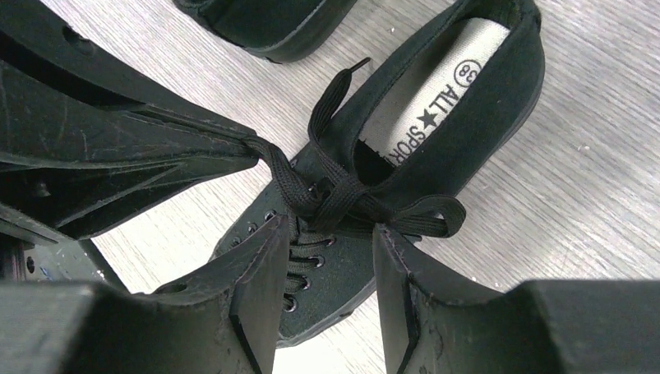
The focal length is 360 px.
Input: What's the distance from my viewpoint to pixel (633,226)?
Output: 16.2 centimetres.
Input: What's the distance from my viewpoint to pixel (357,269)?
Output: 18.9 centimetres.
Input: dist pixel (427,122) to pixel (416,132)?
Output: 0.8 centimetres.
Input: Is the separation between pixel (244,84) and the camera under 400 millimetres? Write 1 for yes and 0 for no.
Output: 1
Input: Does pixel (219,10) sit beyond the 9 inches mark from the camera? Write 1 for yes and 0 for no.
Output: 0
